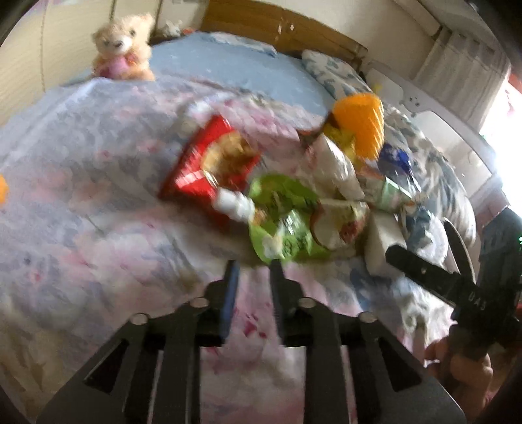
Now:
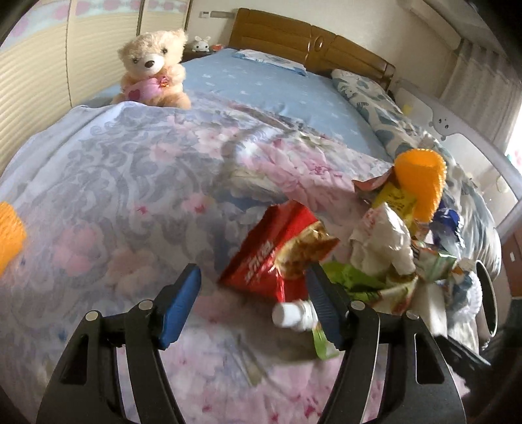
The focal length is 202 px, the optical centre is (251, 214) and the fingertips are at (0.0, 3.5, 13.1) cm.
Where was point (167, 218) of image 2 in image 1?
[124, 156]
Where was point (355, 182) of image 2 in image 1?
[299, 131]
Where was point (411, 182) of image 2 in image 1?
[348, 119]
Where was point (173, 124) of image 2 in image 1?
[136, 92]
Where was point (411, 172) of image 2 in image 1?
[346, 111]
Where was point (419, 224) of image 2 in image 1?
[366, 165]
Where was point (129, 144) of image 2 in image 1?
[98, 110]
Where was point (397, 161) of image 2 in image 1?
[335, 105]
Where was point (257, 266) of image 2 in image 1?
[186, 168]
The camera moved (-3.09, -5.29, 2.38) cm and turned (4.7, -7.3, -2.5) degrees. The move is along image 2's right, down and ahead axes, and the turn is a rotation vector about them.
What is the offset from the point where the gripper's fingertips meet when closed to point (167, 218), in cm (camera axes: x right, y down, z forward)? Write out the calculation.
Same point in image 1: (124, 156)
Lens distortion: too large to triangulate
Depth: about 16.7 cm
Right of the camera: about -7.4 cm
Down from the camera: about 0.3 cm
From the fingertips = (right, down, depth) - fingertips = (-7.4, 0.3, 16.7) - (0.0, 3.5, 13.1) = (-7.4, -3.2, 3.6) cm
Is that point where the fingertips would close? no
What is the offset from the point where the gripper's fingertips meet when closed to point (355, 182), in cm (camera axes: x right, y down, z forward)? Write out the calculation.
Same point in image 1: (299, 131)
Lens distortion: too large to triangulate
Depth: about 24.0 cm
Right of the camera: about 13.8 cm
Down from the camera: about -4.2 cm
From the fingertips = (right, down, depth) - fingertips = (13.8, -4.2, 24.0) - (0.0, 3.5, 13.1) = (13.8, -7.7, 10.9) cm
Is that point where the fingertips would close? no
